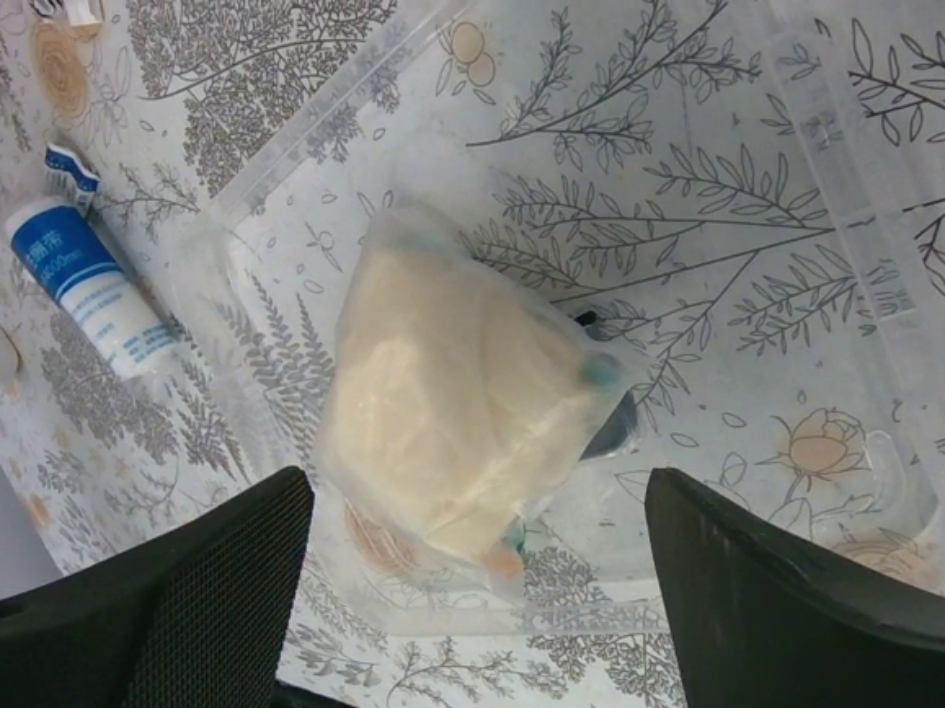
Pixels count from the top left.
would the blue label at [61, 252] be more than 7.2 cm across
No
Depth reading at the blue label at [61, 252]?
About 29.9 cm.
